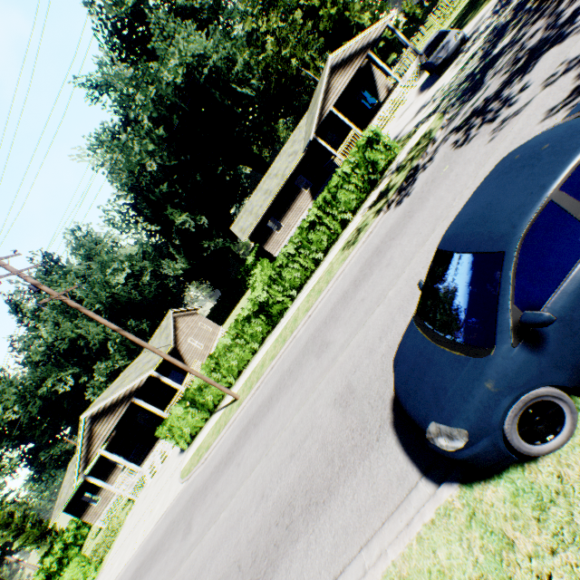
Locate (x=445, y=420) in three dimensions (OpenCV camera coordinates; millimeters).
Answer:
(1622, 1358, 3027)

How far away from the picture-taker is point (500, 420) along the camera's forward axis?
2730 millimetres

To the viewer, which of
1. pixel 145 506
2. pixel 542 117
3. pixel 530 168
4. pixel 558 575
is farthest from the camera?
pixel 145 506

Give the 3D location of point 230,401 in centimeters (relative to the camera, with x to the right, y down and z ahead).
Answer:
(-303, 572, 1481)

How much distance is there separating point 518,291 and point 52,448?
8833 centimetres

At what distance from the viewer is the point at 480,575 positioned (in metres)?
2.79

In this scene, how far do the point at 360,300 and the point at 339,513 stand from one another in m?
5.45

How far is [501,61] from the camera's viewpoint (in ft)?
33.7

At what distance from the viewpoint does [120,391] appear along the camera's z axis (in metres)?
20.2

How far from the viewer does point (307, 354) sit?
9961 millimetres

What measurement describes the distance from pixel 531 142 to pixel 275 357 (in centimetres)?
1094

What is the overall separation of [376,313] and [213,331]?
93.8 feet

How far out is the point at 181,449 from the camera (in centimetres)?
1906

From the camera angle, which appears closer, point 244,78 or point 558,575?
point 558,575

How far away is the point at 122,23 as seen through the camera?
135 feet

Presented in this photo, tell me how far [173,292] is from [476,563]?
2619 inches

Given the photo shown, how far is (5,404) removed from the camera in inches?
2370

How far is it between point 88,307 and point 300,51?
5762cm

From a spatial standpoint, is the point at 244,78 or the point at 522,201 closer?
the point at 522,201

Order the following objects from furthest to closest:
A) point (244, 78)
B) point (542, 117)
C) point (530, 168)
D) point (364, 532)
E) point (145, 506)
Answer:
point (244, 78)
point (145, 506)
point (542, 117)
point (364, 532)
point (530, 168)

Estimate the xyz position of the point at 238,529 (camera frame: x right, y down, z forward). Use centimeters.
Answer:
(-128, 597, 723)

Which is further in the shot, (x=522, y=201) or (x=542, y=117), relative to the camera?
(x=542, y=117)

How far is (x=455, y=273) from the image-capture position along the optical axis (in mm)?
3461
